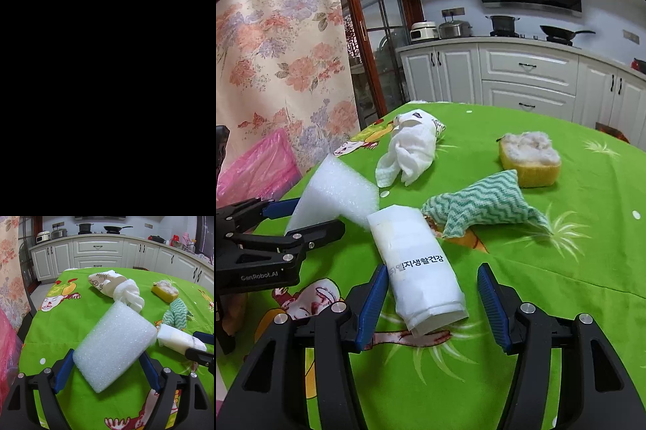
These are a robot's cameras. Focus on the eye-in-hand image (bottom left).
What's the depth of point (32, 320) in this frame?
[A] 12in
[B] 6in
[B] 6in
Which is farther away in this picture, point (94, 285) or point (100, 403)?
[A] point (100, 403)
[B] point (94, 285)
[B] point (94, 285)
From the camera, how far is the packet located at (178, 341)?
[A] 7in
[B] 4in
[C] 12in
[B] 4in
Give me the range from the camera to point (137, 258).
[A] 52in
[B] 33in
[C] 21in
[A] 52in
Is the foam block located at (114, 346) less than 6.4in away from where the picture was taken?
[A] No
[B] Yes
[B] Yes
The packet located at (178, 341) to point (32, 320), how far?
[A] 10in
[B] 7in
[A] 10in
